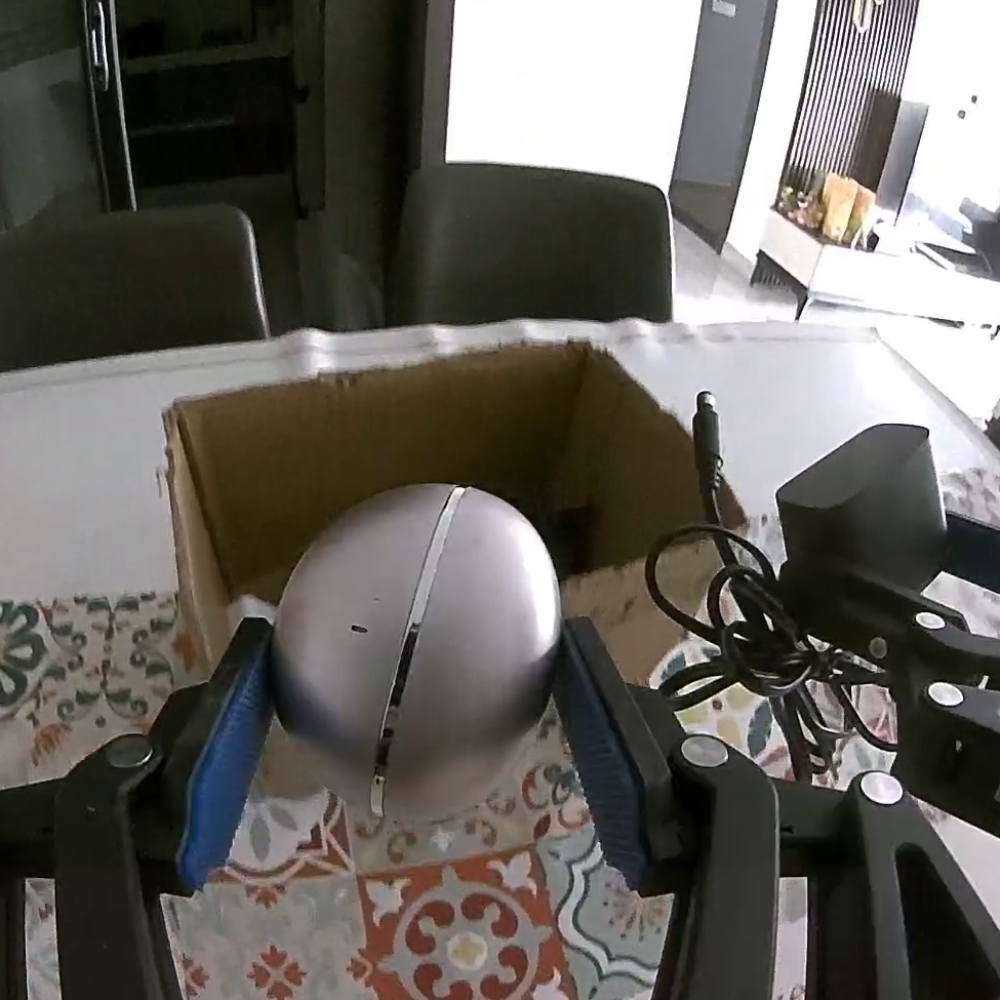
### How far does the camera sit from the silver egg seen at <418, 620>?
The silver egg seen at <418, 620> sits about 100 mm away.

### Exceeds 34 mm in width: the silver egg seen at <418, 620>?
yes

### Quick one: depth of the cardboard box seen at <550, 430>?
It's about 377 mm away.

